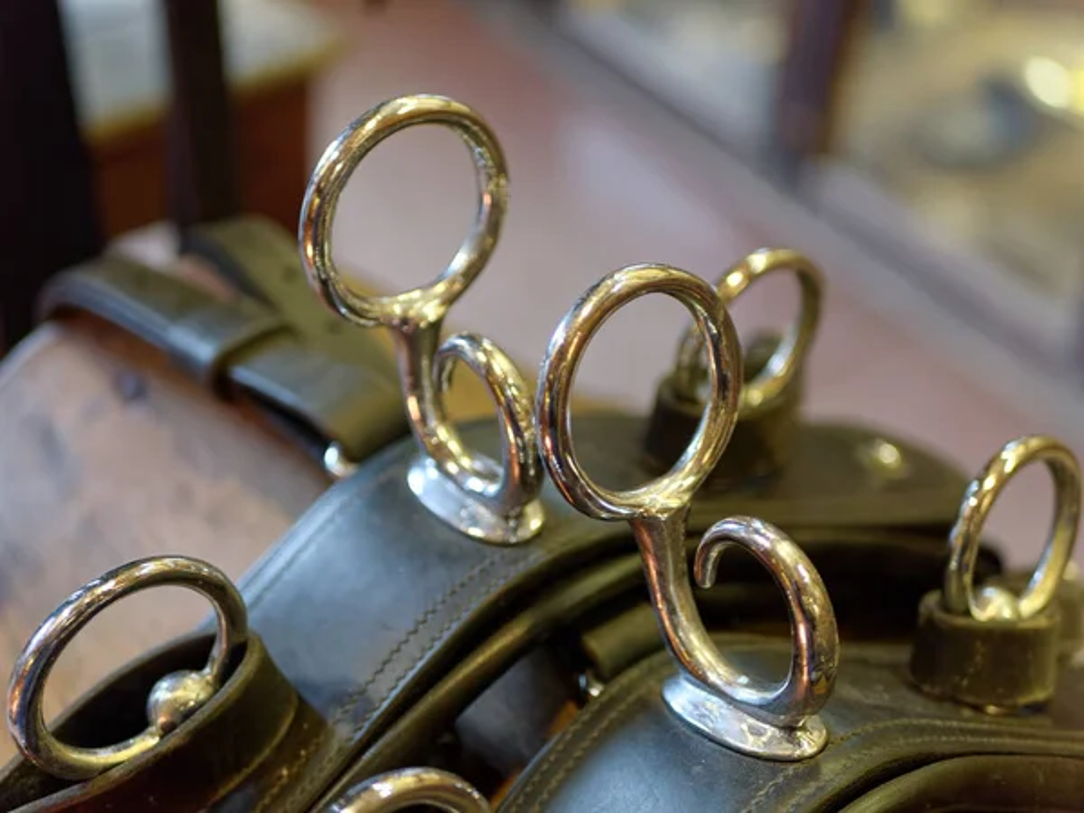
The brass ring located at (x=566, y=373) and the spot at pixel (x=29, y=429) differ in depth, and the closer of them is the brass ring located at (x=566, y=373).
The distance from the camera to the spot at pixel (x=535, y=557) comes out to 49.7 cm.
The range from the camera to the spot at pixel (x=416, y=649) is 48.2 cm.
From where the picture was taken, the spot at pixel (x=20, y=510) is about 60.6 cm away.
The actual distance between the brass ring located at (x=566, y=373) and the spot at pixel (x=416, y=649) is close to 9.5 cm.
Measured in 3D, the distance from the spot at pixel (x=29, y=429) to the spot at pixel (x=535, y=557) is 22.5 cm.
